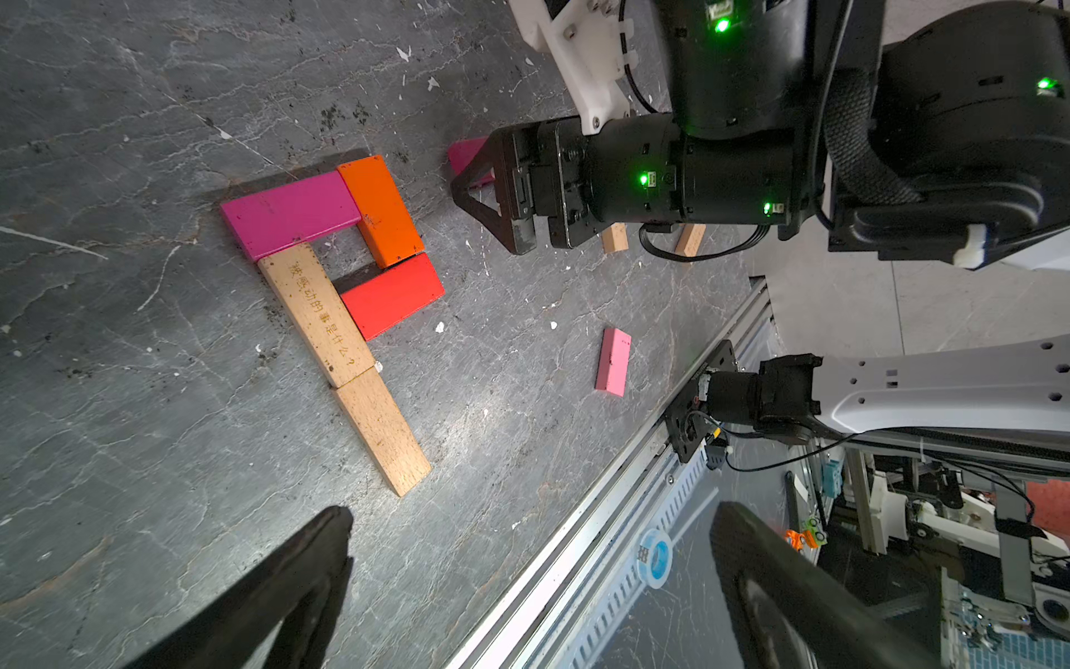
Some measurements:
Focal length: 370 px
Check whether the orange block seen at (388, 228) measures more than 1 centimetre from side to side.
(A) No
(B) Yes
(B)
